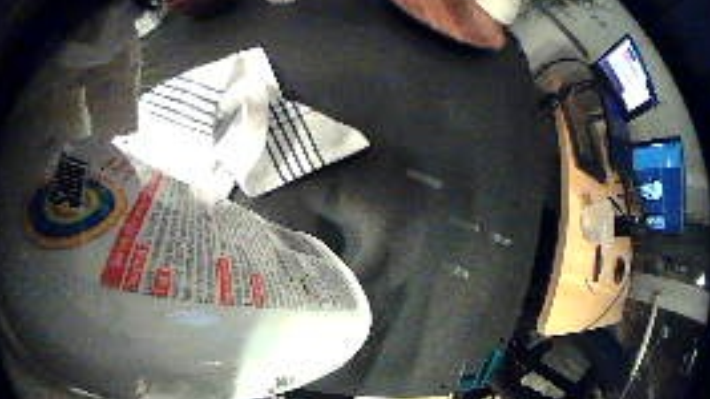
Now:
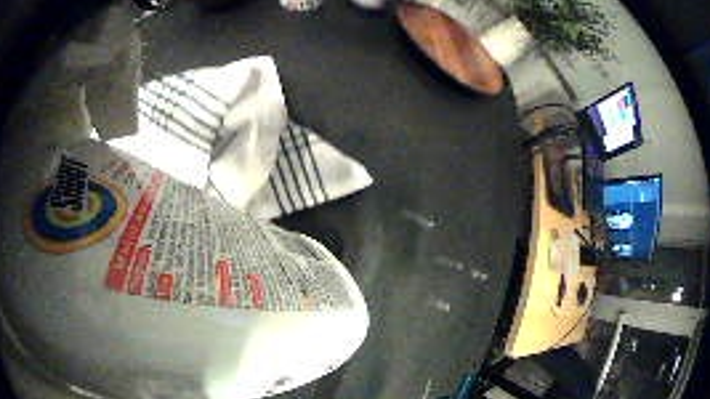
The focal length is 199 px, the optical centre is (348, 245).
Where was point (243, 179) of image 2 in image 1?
[241, 155]
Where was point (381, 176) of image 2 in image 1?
[379, 138]
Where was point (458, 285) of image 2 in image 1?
[477, 249]
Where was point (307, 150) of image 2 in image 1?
[300, 121]
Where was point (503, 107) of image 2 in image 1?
[513, 64]
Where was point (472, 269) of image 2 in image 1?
[490, 232]
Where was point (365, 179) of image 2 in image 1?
[362, 142]
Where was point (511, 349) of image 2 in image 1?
[544, 328]
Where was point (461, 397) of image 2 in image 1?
[488, 376]
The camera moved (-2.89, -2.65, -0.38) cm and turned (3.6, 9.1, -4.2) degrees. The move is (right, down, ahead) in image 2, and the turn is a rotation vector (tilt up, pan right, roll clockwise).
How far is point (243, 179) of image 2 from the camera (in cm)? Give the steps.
Same point in image 1: (241, 155)
Lens distortion: too large to triangulate
Depth: about 16.0 cm
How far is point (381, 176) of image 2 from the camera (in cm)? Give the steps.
Same point in image 1: (379, 138)
Lens distortion: too large to triangulate
Depth: about 24.1 cm
